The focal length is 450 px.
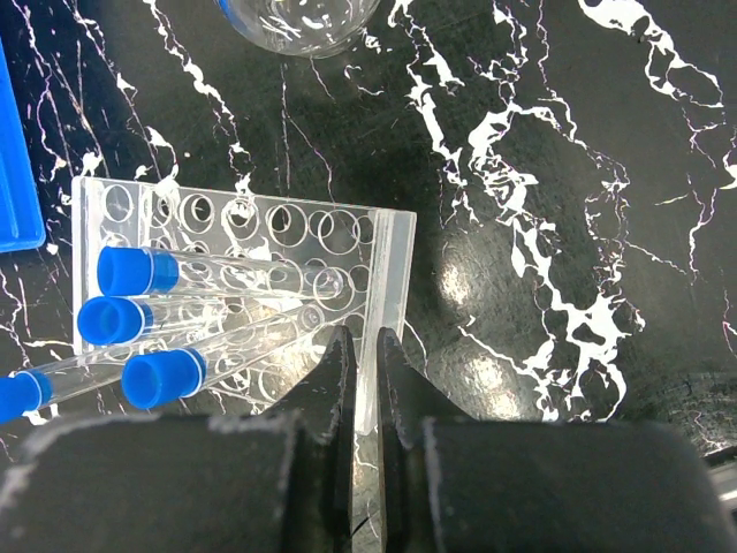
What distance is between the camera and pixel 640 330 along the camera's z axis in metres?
0.24

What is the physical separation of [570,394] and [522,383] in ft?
0.09

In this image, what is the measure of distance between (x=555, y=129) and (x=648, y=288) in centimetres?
9.6

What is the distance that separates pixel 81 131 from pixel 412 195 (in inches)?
7.32

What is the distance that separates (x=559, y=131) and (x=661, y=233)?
0.243ft

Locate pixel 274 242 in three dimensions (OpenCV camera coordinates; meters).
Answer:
(-0.051, -0.020, 0.233)

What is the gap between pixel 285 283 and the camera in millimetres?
175

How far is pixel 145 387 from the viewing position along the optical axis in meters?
0.10

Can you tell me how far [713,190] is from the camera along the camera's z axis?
0.22m

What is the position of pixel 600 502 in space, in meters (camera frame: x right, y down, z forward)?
(0.015, 0.015, 0.030)

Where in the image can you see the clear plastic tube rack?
(248, 236)

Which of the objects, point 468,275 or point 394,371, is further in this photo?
point 468,275

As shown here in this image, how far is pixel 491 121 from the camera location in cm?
22.7

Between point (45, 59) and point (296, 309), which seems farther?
point (45, 59)

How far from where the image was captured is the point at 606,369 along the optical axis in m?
0.24

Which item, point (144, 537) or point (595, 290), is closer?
point (144, 537)

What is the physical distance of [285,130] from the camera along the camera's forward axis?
237 millimetres

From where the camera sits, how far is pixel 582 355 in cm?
24.2
